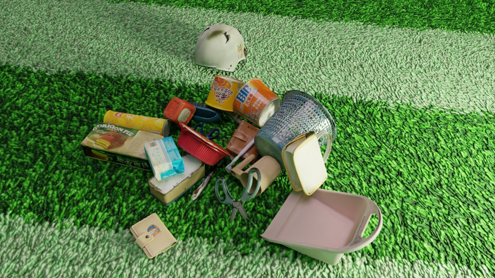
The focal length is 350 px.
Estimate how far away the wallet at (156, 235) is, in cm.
95.1
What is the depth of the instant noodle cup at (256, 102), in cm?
123.6
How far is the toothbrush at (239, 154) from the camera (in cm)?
114.4
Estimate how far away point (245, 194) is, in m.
1.01
